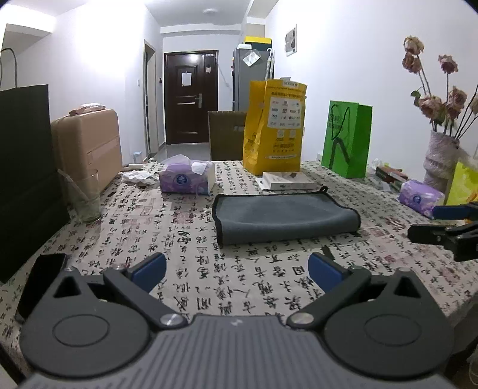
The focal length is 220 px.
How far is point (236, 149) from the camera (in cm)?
140.5
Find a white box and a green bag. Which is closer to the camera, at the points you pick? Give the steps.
White box: at (288, 181), depth: about 60.4 cm
Green bag: at (348, 139), depth: about 69.0 cm
Comparison: 60.4 < 69.0
Closer to the camera: white box
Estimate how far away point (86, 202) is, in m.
0.412
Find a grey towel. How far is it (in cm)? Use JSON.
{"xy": [284, 217], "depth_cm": 43.8}
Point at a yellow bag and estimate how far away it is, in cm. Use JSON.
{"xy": [275, 126], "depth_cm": 63.2}
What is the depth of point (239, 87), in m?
2.925
